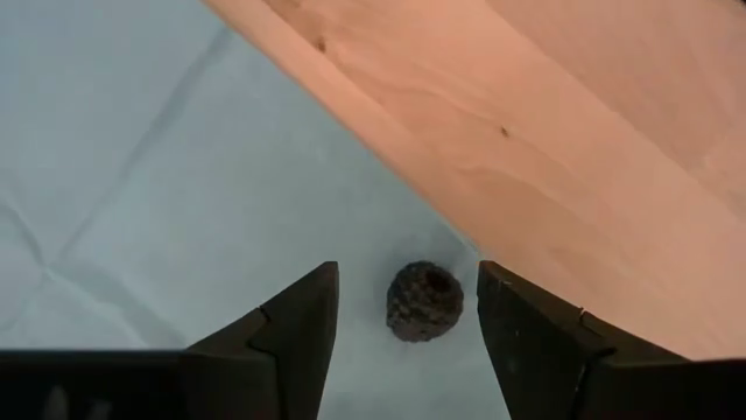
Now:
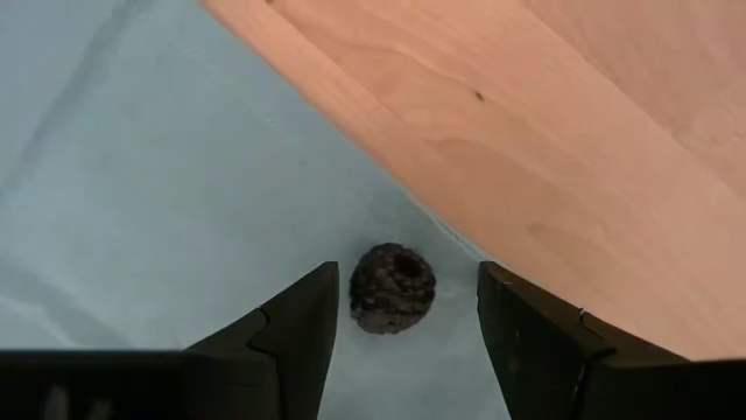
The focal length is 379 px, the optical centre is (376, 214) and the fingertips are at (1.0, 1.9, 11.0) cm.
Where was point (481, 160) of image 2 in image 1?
[506, 188]
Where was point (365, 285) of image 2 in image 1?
[400, 297]
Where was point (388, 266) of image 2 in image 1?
[421, 281]
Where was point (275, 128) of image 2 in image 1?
[322, 158]
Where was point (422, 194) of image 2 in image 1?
[452, 218]
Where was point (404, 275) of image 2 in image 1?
[435, 290]
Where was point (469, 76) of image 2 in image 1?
[495, 114]
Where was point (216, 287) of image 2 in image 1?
[265, 295]
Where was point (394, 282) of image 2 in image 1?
[426, 296]
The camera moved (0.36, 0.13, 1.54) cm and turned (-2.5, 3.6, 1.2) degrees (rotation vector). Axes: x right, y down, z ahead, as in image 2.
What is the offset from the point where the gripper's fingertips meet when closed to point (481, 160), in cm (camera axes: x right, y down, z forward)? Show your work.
Same point in image 1: (506, 188)
Lens distortion: small
Without the rotation = (506, 188) rotated by (2.5, -3.6, -1.2) degrees = (480, 170)
Disparity in y = 170 - 160 = 10 px
Pixels from centre = 170 - 214 = -44 px
Depth = (focal length * move down - pixels from centre * move ahead) / disparity = (379 * 0.13 - (-44) * 1.54) / 10 = (49.27 - (-67.76)) / 10 = 117.03 / 10 = 11.7 cm
Right of the camera = (x - centre x) * depth / focal length = (481 - 376) * 11.7 / 379 = 3.2 cm
Down from the camera = (y - centre y) * depth / focal length = (160 - 214) * 11.7 / 379 = -1.7 cm
Offset = (right, down, depth) - fingertips = (3.2, -1.7, 11.7) - (1.0, 1.9, 11.0) = (2.2, -3.6, 0.7) cm
Would the fingertips close on that exact spot? no
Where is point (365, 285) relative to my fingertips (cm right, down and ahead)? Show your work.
Same point in image 1: (400, 297)
Lens distortion: small
Without the rotation = (400, 297) rotated by (2.5, -3.6, -1.2) degrees = (378, 279)
Disparity in x = 378 - 365 = 13 px
Pixels from centre = 378 - 376 = 2 px
Depth = (focal length * move right - pixels from centre * move ahead) / disparity = (379 * 0.36 - 2 * 1.54) / 13 = (136.44 - 3.08) / 13 = 133.36 / 13 = 10.3 cm
Right of the camera = (x - centre x) * depth / focal length = (365 - 376) * 10.3 / 379 = -0.3 cm
Down from the camera = (y - centre y) * depth / focal length = (285 - 214) * 10.3 / 379 = 1.9 cm
Offset = (right, down, depth) - fingertips = (-0.3, 1.9, 10.3) - (1.0, 1.9, 11.0) = (-1.3, 0.0, -0.7) cm
Would the fingertips close on that exact spot? yes
